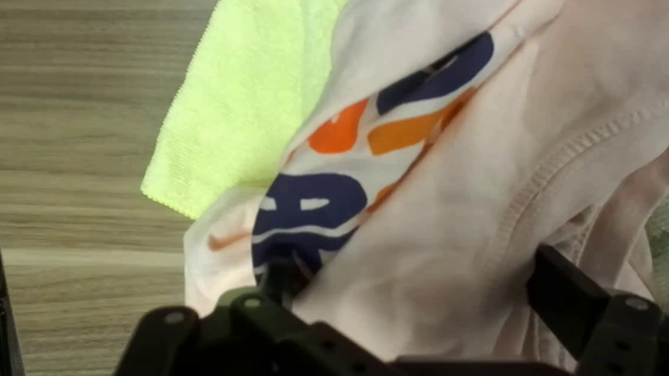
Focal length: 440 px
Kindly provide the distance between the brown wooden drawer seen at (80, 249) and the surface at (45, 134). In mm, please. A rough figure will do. I can't see the brown wooden drawer here.
How far would I have to move to get from the surface at (35, 43) to the surface at (426, 243) in a straight line? In mm, please. A rough figure will do. Roughly 221 millimeters.
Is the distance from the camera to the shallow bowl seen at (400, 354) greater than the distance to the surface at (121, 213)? This photo doesn't show any shallow bowl.
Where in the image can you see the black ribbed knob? I can't tell, because I don't see any black ribbed knob.
In this picture, how far from the camera is the surface at (452, 84)? In mm, please. A rough figure will do. That's 133 millimeters.
